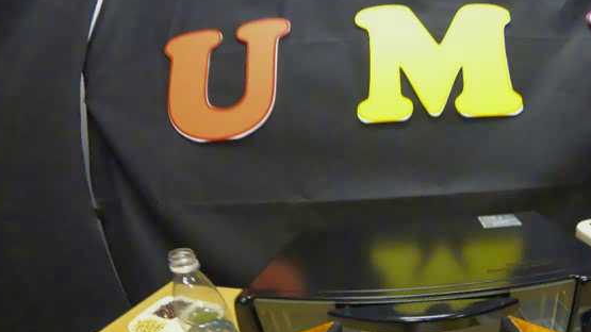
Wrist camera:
Which one is closer to the lens, the black electric oven @ [429, 289] or the spot at pixel [440, 214], in this image? The closer one is the black electric oven @ [429, 289].
Compute the depth of the spot at pixel [393, 12] in camera coordinates. Answer in centimeters. Approximately 62.2 centimetres.
So how much further back is the spot at pixel [403, 245] than the spot at pixel [589, 293], then? Answer in centimeters. 16.7 centimetres farther.
In terms of distance from the camera, does the spot at pixel [485, 112] exceed the spot at pixel [496, 298]? Yes.
